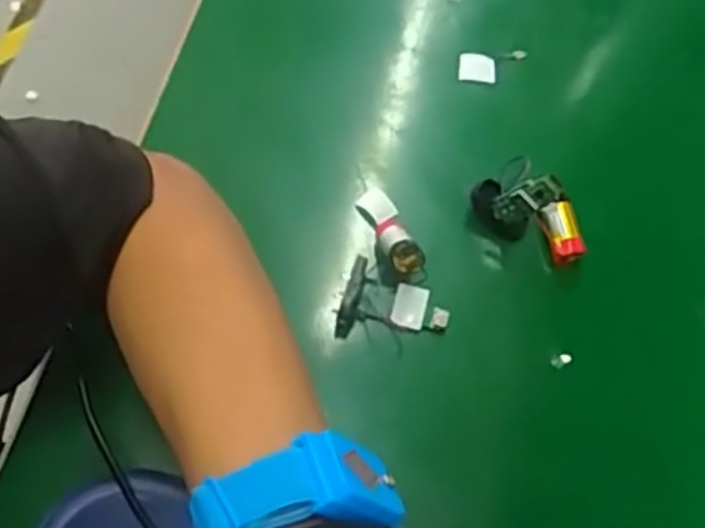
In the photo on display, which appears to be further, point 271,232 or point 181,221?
point 271,232

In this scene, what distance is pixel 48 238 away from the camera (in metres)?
0.28

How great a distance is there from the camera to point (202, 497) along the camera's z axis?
0.24 m

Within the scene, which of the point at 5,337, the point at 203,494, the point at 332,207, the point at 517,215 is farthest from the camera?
the point at 332,207

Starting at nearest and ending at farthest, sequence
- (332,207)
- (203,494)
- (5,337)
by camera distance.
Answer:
(203,494) < (5,337) < (332,207)

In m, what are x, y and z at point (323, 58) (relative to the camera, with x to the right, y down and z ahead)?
(-0.016, -0.116, 0.476)

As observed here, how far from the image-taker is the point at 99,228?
11.51 inches

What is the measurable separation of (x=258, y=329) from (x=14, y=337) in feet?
0.29

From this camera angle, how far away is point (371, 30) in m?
0.48

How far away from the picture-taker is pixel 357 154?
0.47m

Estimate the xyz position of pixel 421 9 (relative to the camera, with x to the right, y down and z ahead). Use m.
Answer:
(0.040, -0.146, 0.487)

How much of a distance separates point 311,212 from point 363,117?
61mm

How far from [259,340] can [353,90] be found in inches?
8.09

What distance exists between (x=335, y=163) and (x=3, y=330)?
220mm

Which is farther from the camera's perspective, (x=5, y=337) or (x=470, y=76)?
(x=470, y=76)

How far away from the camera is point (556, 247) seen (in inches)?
16.21

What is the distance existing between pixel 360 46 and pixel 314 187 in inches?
3.31

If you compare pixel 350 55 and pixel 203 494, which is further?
pixel 350 55

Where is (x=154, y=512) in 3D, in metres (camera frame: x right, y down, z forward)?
(-0.078, 0.099, 0.329)

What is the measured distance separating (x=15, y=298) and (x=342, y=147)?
0.738 feet

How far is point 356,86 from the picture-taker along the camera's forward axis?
472 mm

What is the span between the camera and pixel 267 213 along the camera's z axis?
0.47 metres

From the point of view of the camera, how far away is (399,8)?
19.30 inches
